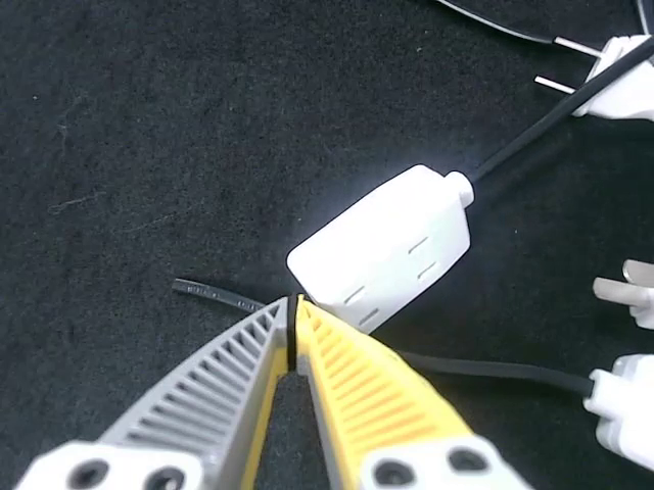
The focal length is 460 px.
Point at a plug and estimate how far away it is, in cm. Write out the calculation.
Location: (620, 398)
Opposite edges: (618, 358), (618, 454)
Size in the image = 454 − 358 = 96 px
Physical size ≈ 2.7 cm
Distance from the camera = focal length × physical size ÷ size in the image = 460 × 2.7 ÷ 96 = 12.9 cm
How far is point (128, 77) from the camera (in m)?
0.174
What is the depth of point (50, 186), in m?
0.167
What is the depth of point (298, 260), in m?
0.123
